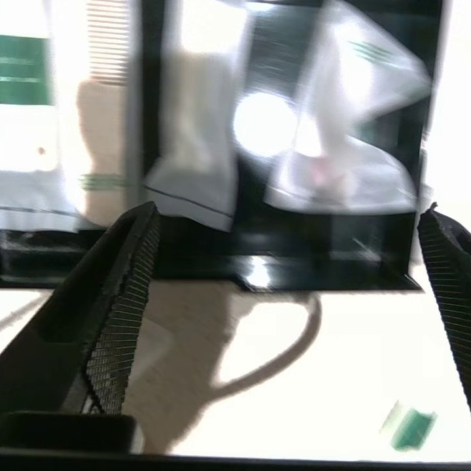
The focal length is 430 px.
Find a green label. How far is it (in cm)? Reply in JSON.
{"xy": [15, 54], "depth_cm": 18.1}
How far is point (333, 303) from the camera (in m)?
0.24
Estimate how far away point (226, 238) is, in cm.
21.2
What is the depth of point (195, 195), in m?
0.21
